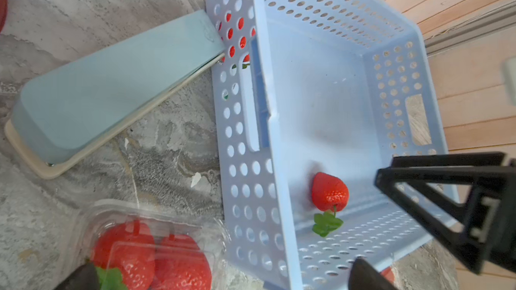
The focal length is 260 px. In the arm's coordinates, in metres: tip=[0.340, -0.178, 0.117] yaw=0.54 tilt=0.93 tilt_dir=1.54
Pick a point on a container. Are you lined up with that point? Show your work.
Container: at (324, 94)
Spot straight below the gripper: (153, 247)
Error right in the picture ≈ 0.235 m
Error up in the picture ≈ 0.151 m
Picture right, in the arm's axes = (cos(yaw), sin(yaw)) = (cos(0.54), sin(0.54)) = (0.858, 0.514)
Picture up, in the arm's axes = (-sin(yaw), cos(yaw)) = (-0.514, 0.858)
Move = error right × picture right + error up × picture up = 0.235 × (0.858, 0.514) + 0.151 × (-0.514, 0.858) = (0.124, 0.250) m
New position = tip + move = (0.340, -0.178) + (0.124, 0.250) = (0.464, 0.072) m
Distance to move = √(0.124² + 0.250²) = 0.279 m
Lined up (within 0.02 m)? 0.279 ≥ 0.02, so no
